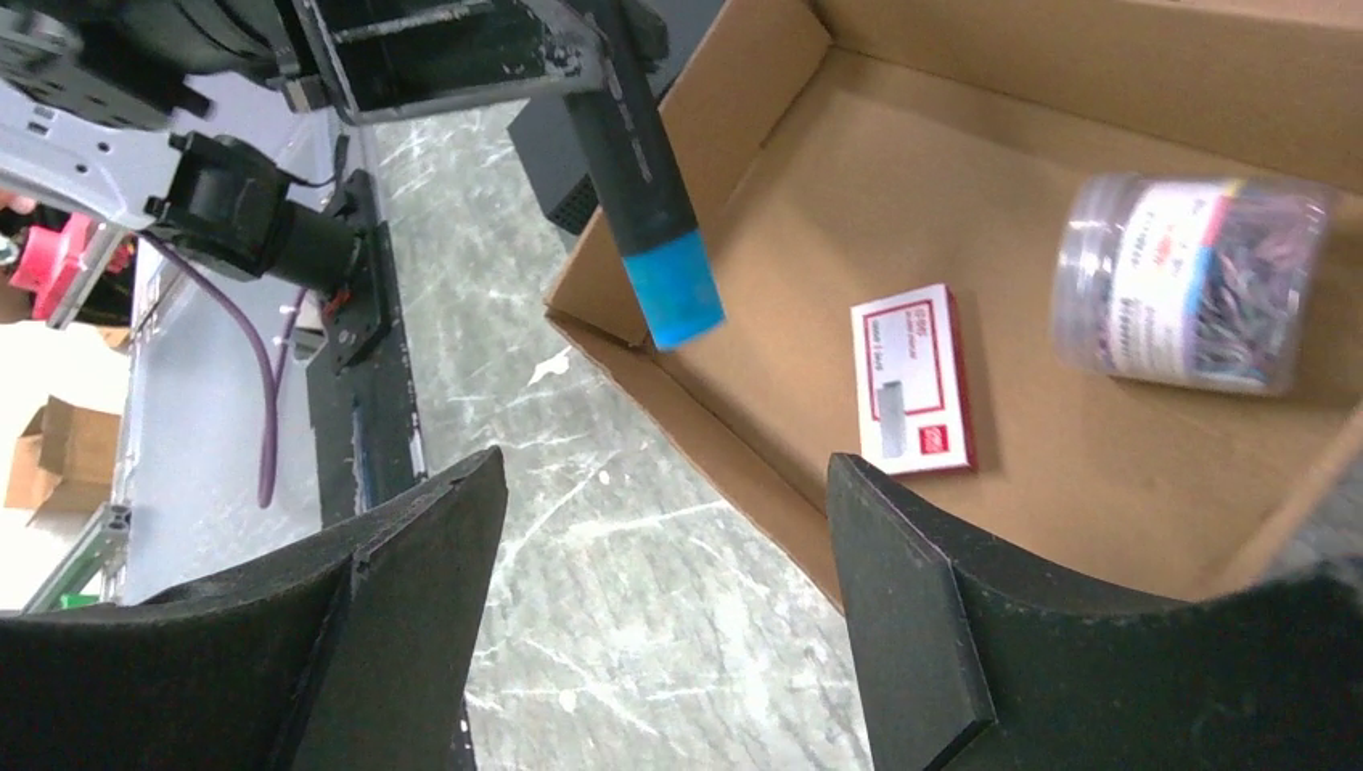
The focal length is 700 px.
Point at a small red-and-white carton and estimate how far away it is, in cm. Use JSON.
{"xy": [905, 336], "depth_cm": 25.8}
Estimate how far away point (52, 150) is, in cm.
40.4
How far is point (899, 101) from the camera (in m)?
0.30
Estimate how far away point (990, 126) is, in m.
0.28
